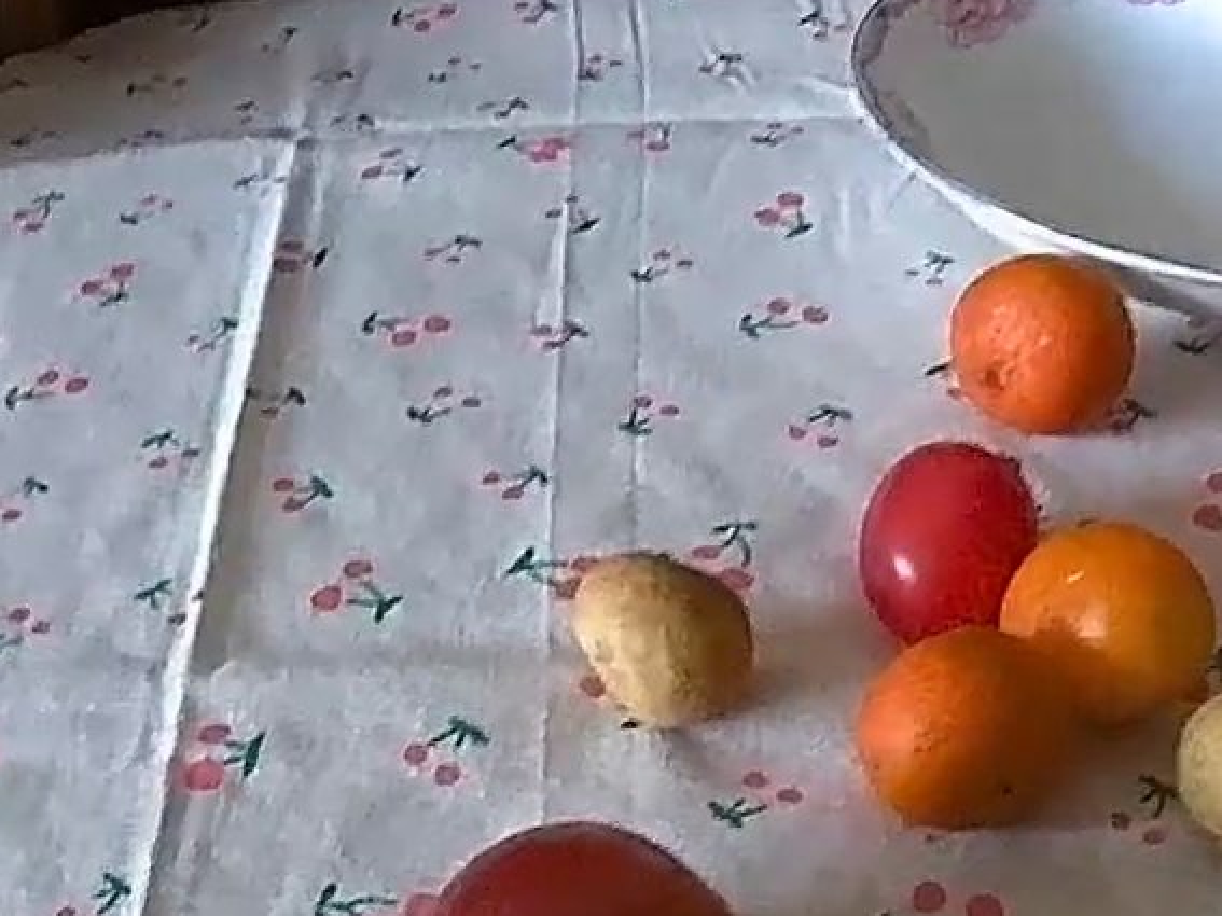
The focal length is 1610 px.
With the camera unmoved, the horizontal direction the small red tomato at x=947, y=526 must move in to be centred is left.
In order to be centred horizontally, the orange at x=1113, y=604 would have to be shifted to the left.
